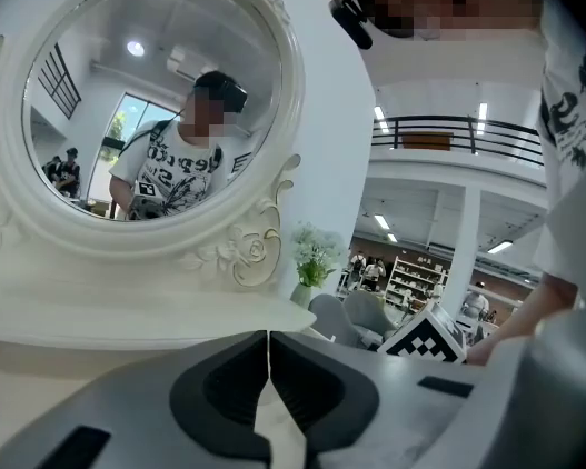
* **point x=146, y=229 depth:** 17.4 cm
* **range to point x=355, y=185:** 78.4 cm
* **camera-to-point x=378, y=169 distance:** 270.0 cm
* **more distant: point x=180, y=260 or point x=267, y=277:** point x=267, y=277
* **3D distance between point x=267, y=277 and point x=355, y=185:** 64.1 cm
